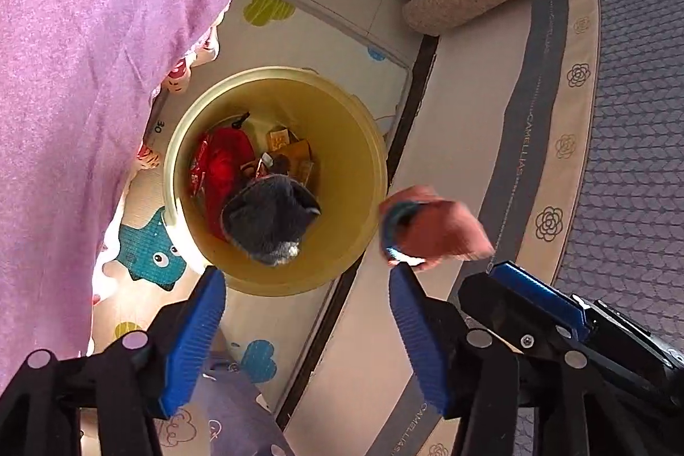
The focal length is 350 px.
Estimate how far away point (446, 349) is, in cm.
7.3
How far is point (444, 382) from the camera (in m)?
0.07
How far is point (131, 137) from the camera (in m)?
0.28
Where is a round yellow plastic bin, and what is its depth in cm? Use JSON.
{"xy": [348, 183], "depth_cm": 53.4}
